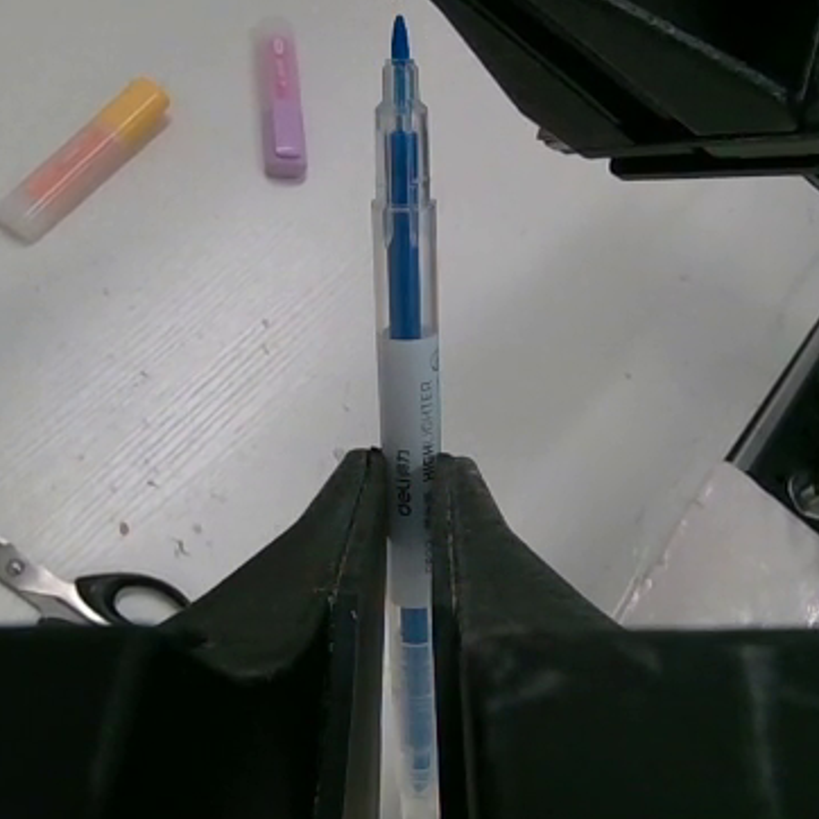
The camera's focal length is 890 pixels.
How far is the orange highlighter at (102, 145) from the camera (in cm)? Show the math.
Actual size ≈ 11.7 cm
Opposite edges: (7, 232), (163, 91)
Size in pixels = √((163 - 7)² + (232 - 91)²) = 210 px
Distance = focal length × actual size / size in pixels = 890 × 11.7 / 210 = 49.6 cm
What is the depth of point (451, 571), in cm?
9.3
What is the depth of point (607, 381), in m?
0.513
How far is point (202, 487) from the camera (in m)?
0.423
